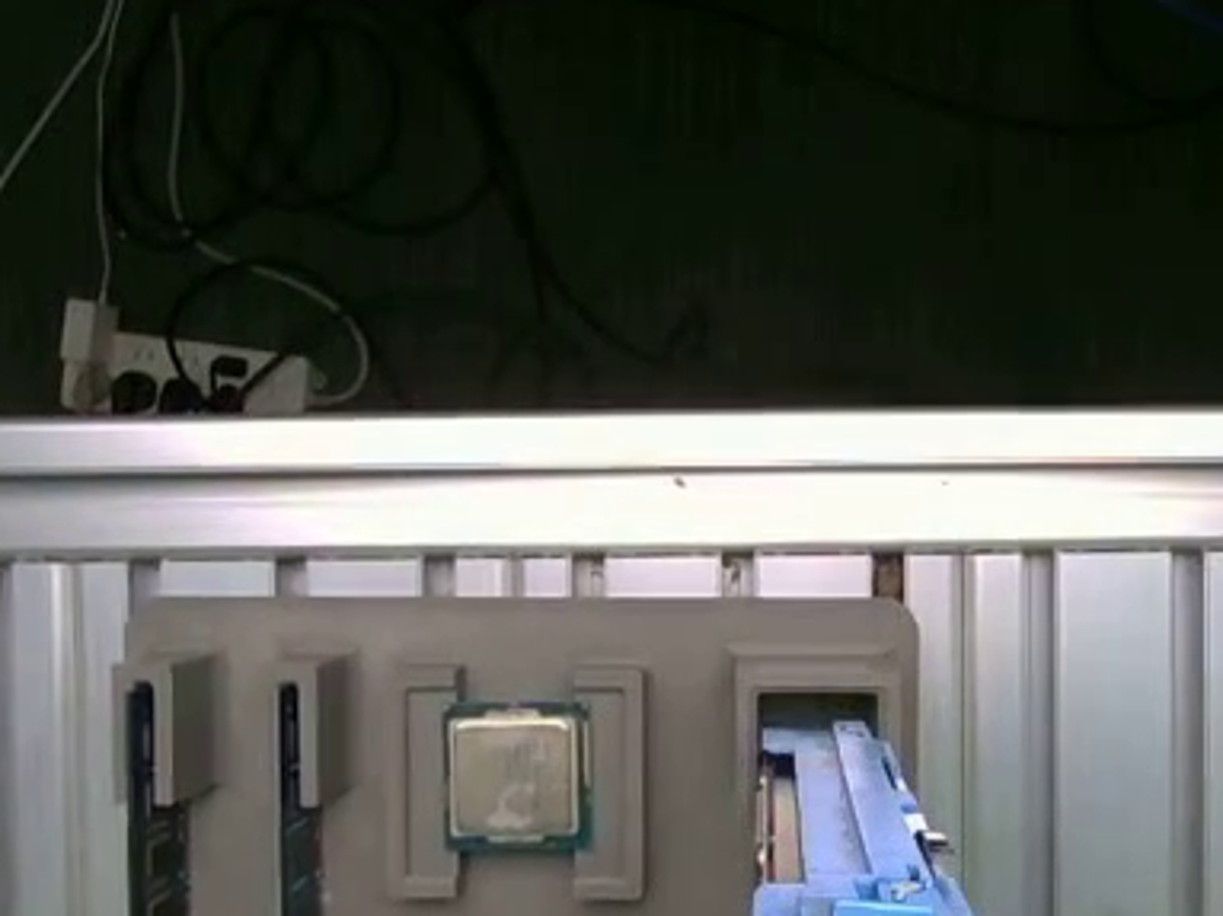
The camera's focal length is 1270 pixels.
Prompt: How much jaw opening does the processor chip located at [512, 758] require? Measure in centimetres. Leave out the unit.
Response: 3.5

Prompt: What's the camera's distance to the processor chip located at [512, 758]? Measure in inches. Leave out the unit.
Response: 12.5

